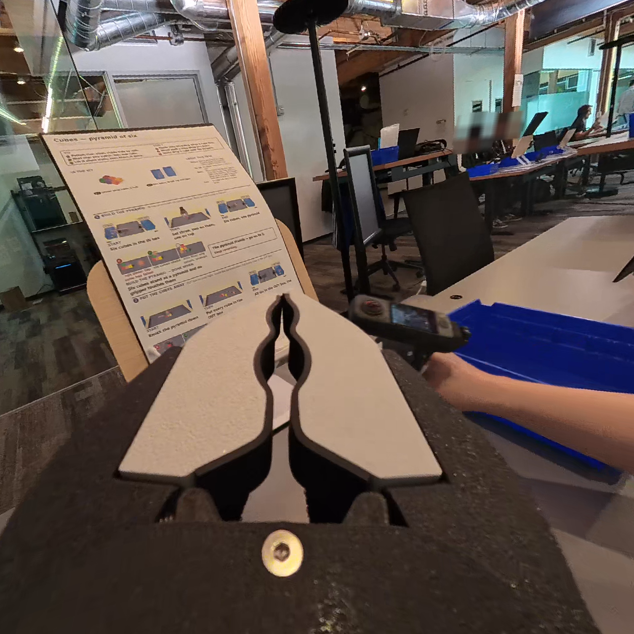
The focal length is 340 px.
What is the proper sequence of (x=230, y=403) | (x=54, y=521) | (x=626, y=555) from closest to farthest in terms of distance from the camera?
(x=54, y=521), (x=230, y=403), (x=626, y=555)

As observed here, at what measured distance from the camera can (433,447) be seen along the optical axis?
7.2 cm

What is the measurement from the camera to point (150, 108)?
3.492 m

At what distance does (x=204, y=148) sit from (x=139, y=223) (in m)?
0.210

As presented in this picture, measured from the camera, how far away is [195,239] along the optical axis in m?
0.506

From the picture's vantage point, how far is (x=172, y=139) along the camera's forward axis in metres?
0.560

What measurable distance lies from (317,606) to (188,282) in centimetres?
49.1

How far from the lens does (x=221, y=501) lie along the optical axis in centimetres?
7.0

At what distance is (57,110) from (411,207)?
438.7cm

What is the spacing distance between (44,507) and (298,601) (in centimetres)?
4.5

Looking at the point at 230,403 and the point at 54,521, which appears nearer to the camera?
the point at 54,521

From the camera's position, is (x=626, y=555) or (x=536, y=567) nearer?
(x=536, y=567)

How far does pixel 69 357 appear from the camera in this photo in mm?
2928

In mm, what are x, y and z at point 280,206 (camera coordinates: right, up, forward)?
(-131, 369, 1120)

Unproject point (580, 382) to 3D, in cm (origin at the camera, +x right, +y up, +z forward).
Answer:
(42.6, -10.7, 60.4)

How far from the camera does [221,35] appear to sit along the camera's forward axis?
3.647 m

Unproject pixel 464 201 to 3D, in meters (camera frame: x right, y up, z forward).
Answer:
(0.631, 0.508, 1.551)

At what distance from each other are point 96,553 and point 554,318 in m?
0.718

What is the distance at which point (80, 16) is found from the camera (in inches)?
90.42

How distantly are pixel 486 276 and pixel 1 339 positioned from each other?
513.7cm

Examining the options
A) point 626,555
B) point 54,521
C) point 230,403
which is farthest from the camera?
point 626,555

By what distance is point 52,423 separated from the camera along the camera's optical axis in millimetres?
1968

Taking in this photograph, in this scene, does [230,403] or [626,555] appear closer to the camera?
[230,403]
